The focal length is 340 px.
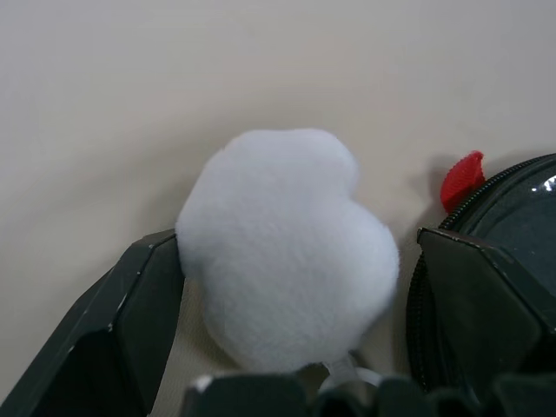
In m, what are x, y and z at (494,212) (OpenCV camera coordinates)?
(0.075, 0.001, 0.118)

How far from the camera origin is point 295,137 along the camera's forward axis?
0.10 m

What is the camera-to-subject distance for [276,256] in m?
0.08

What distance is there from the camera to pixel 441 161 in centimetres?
14.4

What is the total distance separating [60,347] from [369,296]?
6.4cm

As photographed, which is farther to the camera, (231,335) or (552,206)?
(552,206)

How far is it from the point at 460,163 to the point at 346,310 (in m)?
0.08

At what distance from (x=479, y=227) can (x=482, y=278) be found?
48mm

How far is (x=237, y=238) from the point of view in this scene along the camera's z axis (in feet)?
0.27

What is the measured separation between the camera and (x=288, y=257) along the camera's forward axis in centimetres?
8.0

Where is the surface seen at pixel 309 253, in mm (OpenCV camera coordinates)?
(7, 10, 80)

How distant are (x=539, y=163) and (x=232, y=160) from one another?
0.382 ft

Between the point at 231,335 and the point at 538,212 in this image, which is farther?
the point at 538,212

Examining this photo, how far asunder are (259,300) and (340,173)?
4.0 cm

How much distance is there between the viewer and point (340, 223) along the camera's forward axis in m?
0.08

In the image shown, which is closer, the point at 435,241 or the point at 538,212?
the point at 435,241

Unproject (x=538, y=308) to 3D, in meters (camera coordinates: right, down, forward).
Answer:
(0.047, 0.018, 0.061)

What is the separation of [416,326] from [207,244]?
6.8 cm

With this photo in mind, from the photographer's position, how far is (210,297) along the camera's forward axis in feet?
0.27

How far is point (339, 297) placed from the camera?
80 millimetres

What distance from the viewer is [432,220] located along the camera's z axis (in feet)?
0.43
